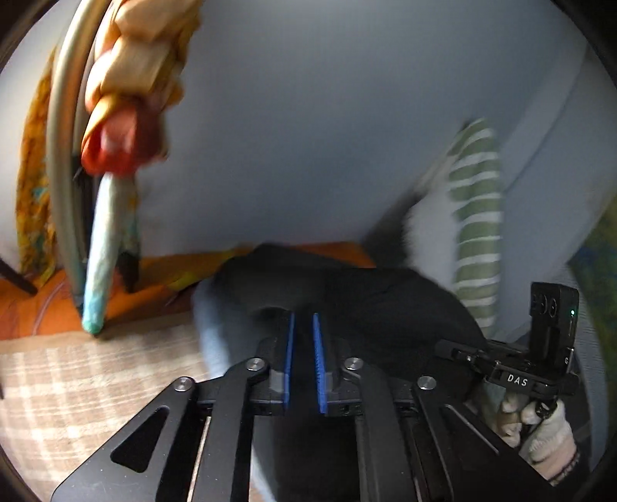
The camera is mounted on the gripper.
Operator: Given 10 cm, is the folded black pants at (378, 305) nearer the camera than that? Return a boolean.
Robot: False
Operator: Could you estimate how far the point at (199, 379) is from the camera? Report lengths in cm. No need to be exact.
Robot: Somewhere near 18 cm.
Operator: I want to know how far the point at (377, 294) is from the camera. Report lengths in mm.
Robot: Depth: 242 mm.
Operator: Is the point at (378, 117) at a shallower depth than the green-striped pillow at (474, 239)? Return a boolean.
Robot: True
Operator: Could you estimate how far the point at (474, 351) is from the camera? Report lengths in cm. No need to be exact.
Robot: Maybe 17 cm.
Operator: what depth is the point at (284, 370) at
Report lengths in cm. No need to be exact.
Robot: 8 cm.
